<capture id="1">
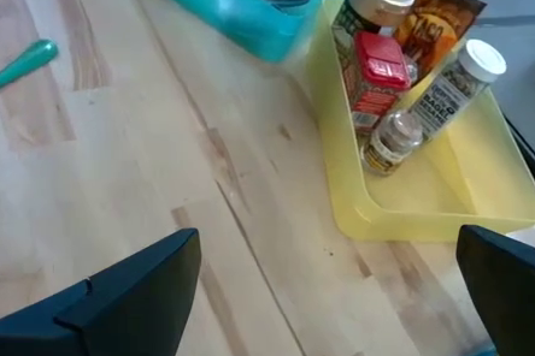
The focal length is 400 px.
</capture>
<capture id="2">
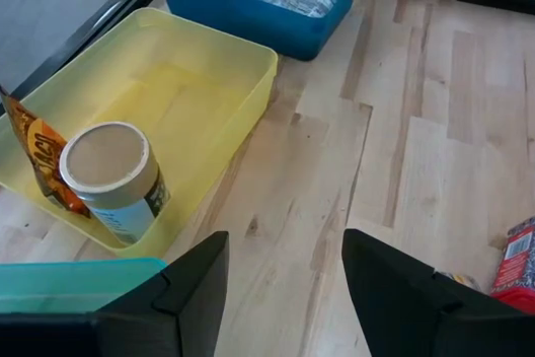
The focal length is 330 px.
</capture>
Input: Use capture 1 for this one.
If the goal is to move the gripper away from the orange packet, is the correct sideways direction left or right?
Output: left
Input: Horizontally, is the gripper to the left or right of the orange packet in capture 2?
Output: right
